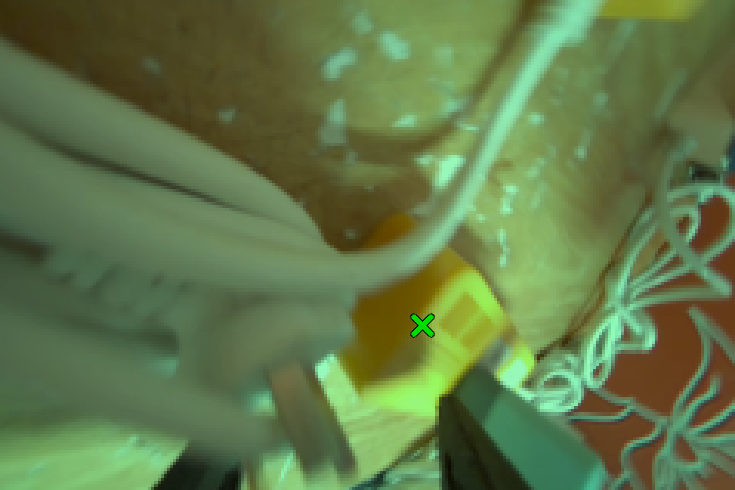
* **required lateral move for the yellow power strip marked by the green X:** right
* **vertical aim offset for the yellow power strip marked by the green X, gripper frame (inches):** up 1
